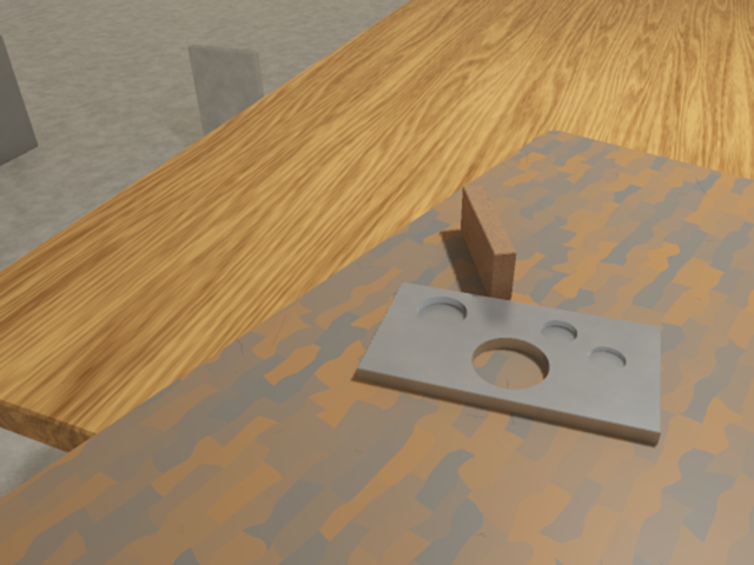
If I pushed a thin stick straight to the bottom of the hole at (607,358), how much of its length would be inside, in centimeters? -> 0.3 cm.
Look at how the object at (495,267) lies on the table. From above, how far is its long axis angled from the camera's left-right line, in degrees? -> 84 deg.
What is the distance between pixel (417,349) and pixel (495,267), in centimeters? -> 8.6 cm.
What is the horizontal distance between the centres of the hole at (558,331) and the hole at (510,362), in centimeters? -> 4.7 cm.
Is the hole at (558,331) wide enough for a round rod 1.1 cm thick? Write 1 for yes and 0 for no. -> 1
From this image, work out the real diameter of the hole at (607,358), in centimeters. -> 2.3 cm.
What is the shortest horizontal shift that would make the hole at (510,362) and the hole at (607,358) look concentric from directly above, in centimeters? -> 6.1 cm.
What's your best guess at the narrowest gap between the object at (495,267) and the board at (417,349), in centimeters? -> 0.6 cm.
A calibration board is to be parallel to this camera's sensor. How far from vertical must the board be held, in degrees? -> 35 deg.
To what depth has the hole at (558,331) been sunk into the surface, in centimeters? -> 0.5 cm.
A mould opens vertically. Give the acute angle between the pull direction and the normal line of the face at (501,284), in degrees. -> 90 deg.
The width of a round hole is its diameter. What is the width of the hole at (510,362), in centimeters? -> 4.8 cm.
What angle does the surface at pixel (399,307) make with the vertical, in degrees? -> 90 deg.
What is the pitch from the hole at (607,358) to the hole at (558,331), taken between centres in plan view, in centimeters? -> 3.7 cm.
